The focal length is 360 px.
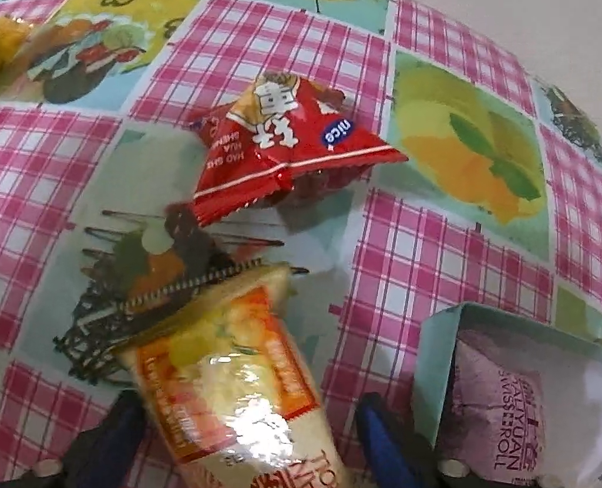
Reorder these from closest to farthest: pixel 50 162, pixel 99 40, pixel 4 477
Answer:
1. pixel 4 477
2. pixel 50 162
3. pixel 99 40

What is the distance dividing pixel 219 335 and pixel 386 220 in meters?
0.095

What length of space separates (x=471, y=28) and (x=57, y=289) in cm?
34.8

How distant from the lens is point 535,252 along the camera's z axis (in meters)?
0.170

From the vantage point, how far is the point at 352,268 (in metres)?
0.147

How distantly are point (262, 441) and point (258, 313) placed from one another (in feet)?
0.118

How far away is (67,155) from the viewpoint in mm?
144

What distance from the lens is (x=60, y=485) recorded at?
0.177 feet

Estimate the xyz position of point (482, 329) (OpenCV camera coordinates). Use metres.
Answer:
(0.068, 0.029, 0.119)

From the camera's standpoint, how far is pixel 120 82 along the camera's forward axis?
0.538 ft

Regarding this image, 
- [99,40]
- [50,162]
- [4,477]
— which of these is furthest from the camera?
[99,40]

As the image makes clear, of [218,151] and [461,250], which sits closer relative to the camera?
[218,151]

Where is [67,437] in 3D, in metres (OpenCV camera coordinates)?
(-0.084, 0.069, 0.098)

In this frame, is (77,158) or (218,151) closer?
(218,151)

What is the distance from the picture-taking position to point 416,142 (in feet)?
0.581

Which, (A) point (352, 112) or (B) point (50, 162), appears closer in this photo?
(B) point (50, 162)

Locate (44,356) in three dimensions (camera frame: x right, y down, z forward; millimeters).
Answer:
(-97, 41, 108)

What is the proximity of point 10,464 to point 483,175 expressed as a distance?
0.263 meters

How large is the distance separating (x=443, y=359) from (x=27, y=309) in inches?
6.23

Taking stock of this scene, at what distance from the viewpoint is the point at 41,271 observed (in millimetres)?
121

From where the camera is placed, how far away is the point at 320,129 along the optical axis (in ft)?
0.392

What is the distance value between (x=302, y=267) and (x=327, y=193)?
0.118ft

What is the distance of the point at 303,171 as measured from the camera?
116 millimetres
